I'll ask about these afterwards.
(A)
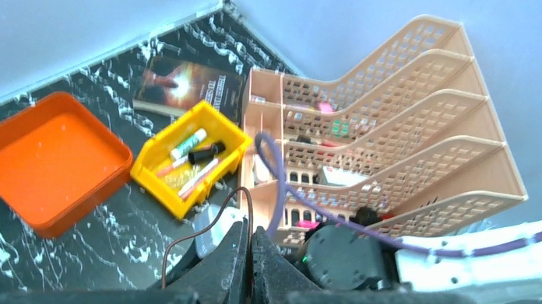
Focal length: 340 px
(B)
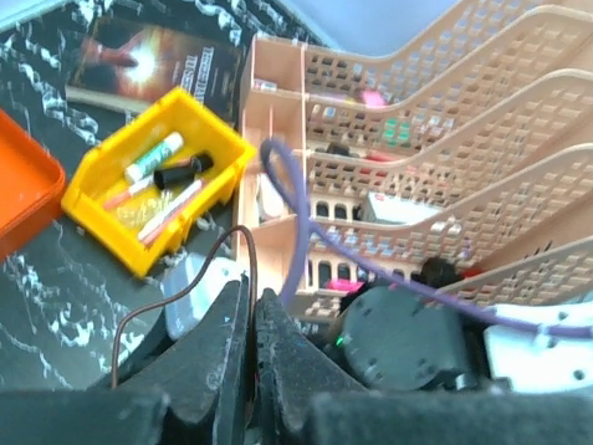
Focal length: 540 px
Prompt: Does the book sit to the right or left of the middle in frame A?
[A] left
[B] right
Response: [A]

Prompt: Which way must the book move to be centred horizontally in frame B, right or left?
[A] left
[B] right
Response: [B]

